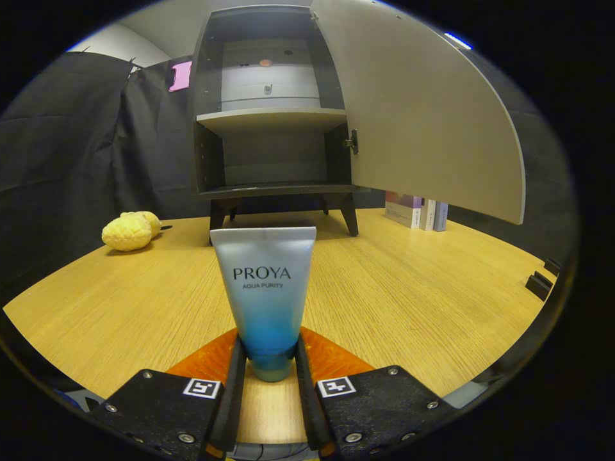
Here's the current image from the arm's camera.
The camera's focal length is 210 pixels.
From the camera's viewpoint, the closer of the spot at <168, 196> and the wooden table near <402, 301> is the wooden table near <402, 301>.
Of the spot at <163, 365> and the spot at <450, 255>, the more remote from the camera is the spot at <450, 255>.
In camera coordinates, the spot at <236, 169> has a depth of 0.618 m.
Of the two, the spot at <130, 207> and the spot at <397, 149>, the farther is the spot at <130, 207>.
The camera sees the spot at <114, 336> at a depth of 0.118 m.
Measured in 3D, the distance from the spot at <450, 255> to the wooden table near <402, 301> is 0.223 m.
